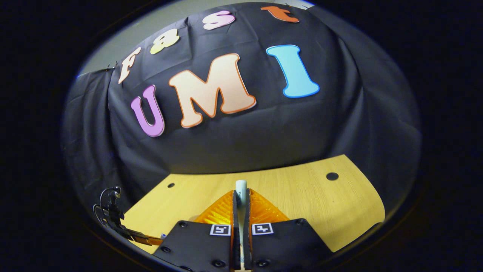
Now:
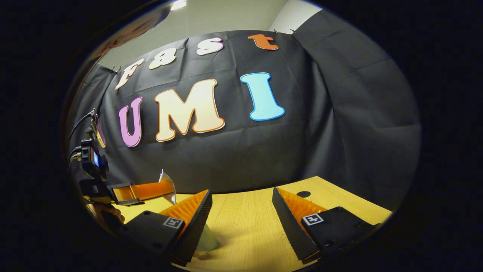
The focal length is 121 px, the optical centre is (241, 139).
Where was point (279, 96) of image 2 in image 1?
[312, 72]
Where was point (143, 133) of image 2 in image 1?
[166, 120]
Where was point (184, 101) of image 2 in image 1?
[205, 81]
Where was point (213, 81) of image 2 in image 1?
[235, 56]
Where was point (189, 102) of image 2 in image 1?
[211, 82]
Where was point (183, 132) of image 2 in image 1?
[211, 114]
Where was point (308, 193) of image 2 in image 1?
[337, 175]
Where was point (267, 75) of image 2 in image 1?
[296, 48]
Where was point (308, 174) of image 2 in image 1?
[337, 151]
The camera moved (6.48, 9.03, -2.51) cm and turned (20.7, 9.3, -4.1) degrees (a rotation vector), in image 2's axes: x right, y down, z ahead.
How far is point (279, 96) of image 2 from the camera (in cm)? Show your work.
Match in image 1: (312, 72)
Lens distortion: too large to triangulate
Depth ≈ 55.3 cm
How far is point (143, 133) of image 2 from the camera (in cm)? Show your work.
Match in image 1: (166, 120)
Lens distortion: too large to triangulate
Depth ≈ 52.8 cm
